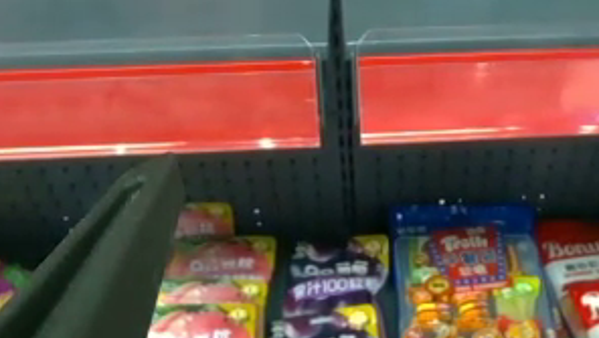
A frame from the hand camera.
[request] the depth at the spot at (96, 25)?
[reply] 33.9 centimetres
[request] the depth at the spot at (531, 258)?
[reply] 67.5 centimetres
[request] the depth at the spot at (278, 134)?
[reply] 30.8 centimetres
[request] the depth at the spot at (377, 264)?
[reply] 70.0 centimetres
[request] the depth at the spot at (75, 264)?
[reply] 10.1 centimetres
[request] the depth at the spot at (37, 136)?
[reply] 32.2 centimetres
